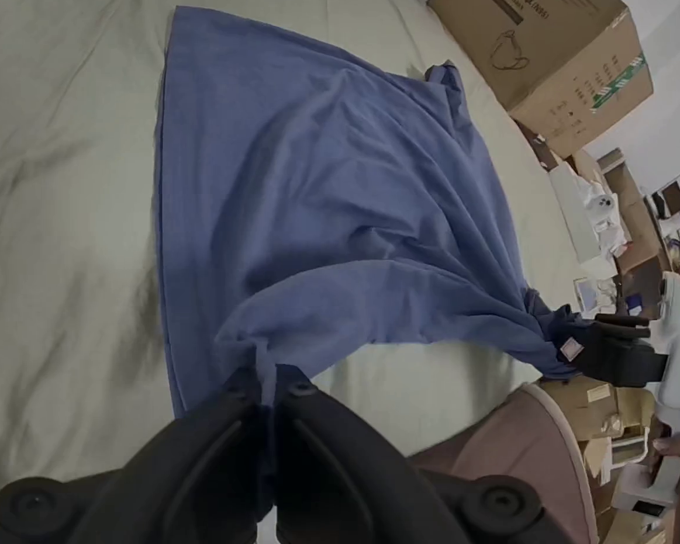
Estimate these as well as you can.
Straight-line distance, the blue shirt @ (310, 170) to the spot at pixel (551, 184): 32.2 in.
In camera coordinates, the spot at pixel (552, 248) has a depth of 23.6 in.
Relative to the camera, the blue shirt @ (310, 170) sits at a depth of 10.7 in.
As for the spot at pixel (551, 184) and the spot at pixel (98, 175), the farther away is the spot at pixel (551, 184).
The depth of the spot at pixel (132, 37) is 8.6 in.
